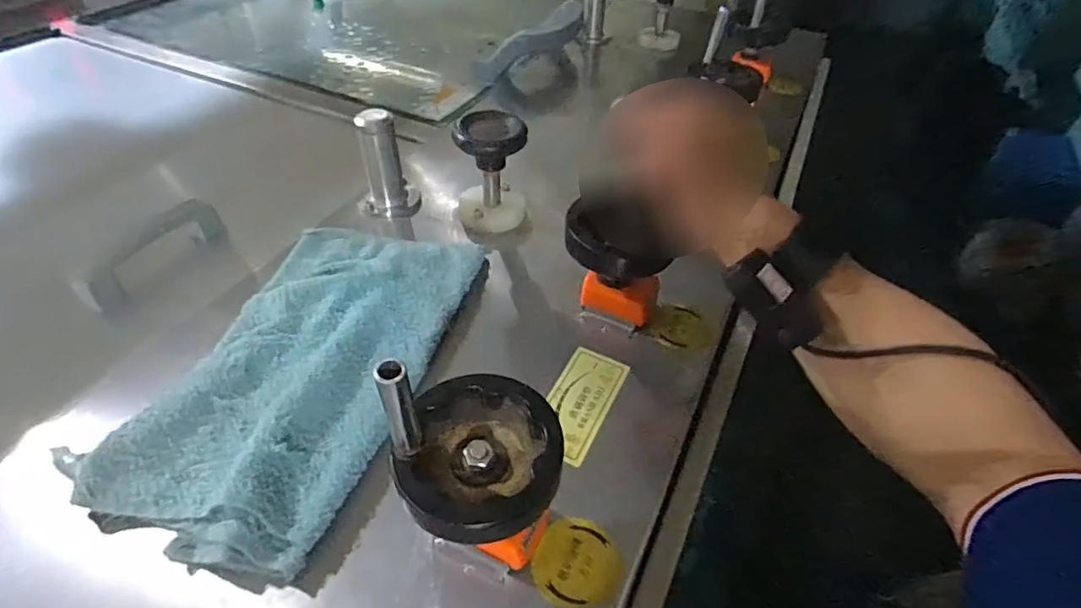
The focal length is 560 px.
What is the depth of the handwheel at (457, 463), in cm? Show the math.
Opposite edges: (391, 453), (564, 453)
True size: about 9.4 cm
Size in pixels = 564 - 391 = 173 px
Depth = focal length * true size / size in pixels = 560 * 9.4 / 173 = 30.4 cm
